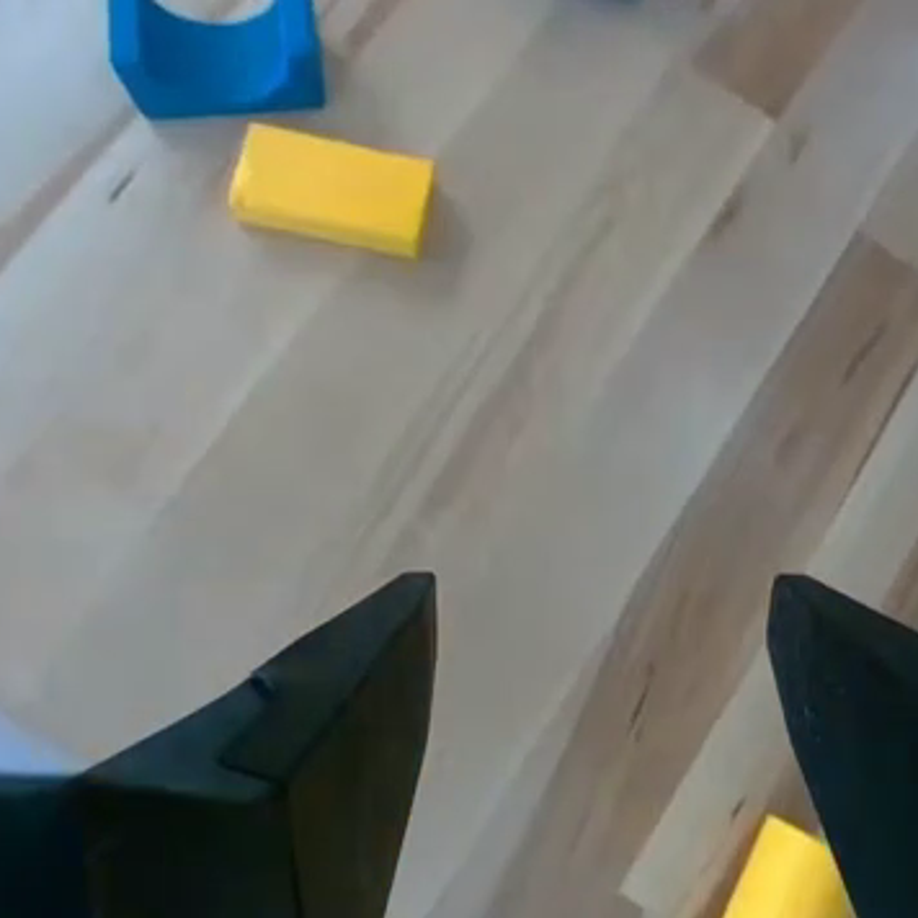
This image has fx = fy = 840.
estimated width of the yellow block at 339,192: 3.1 cm
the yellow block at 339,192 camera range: 26.5 cm
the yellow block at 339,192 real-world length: 6.0 cm
